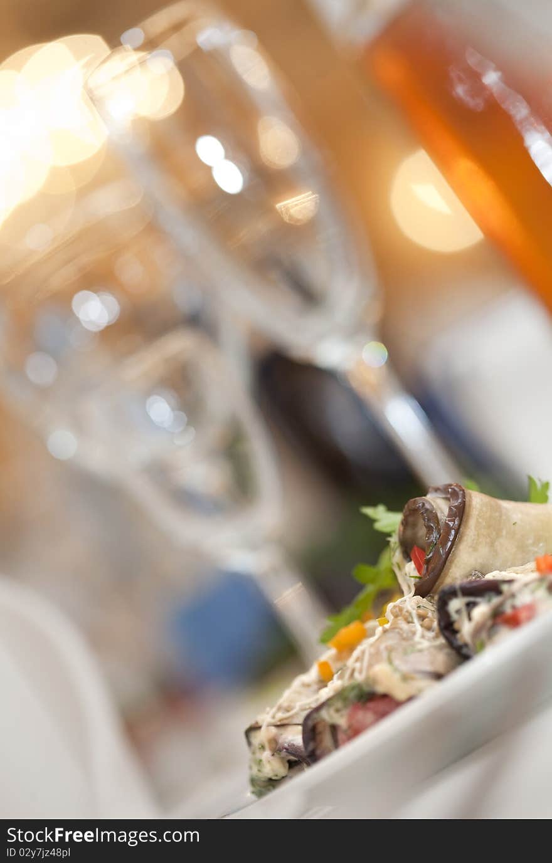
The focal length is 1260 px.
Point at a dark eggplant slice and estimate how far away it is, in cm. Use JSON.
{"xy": [432, 531], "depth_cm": 33.0}
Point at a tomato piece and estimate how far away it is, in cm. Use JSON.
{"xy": [366, 716], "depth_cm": 30.2}
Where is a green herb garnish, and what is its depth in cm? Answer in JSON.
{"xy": [366, 595], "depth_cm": 40.3}
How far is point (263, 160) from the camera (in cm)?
52.8
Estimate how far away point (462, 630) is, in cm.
29.6
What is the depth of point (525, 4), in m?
0.379
